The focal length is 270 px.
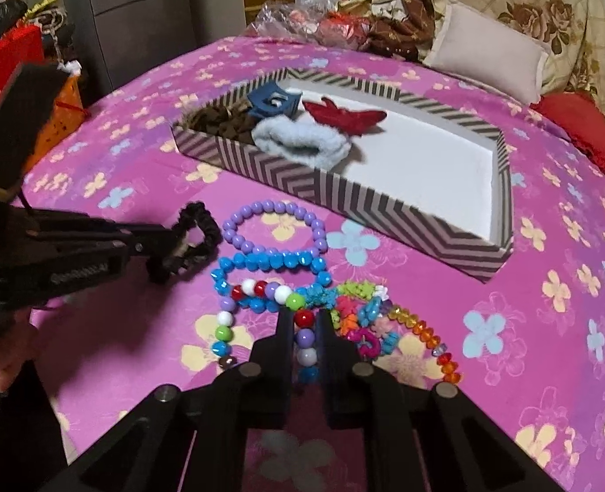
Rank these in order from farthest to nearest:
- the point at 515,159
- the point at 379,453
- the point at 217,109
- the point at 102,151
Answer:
1. the point at 102,151
2. the point at 515,159
3. the point at 217,109
4. the point at 379,453

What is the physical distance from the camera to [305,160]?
22.4cm

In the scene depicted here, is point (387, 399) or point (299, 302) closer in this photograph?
point (387, 399)

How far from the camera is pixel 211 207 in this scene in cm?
22.2

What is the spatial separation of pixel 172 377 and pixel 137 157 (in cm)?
27.7

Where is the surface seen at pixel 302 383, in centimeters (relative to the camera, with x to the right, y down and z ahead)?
(0.0, 7.4, 13.4)

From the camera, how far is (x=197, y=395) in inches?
2.71

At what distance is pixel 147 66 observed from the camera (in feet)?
3.188

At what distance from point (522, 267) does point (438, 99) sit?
0.323m

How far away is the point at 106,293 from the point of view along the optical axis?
0.169 metres

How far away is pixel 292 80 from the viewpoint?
14.70 inches

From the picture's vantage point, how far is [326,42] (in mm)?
718

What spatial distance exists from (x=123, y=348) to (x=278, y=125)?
21.5 cm

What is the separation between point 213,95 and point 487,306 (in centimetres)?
47.0

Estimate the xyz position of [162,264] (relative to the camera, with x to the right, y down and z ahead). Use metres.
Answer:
(-0.094, 0.012, 0.166)

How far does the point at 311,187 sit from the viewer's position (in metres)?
0.202

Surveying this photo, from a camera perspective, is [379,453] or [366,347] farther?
[366,347]
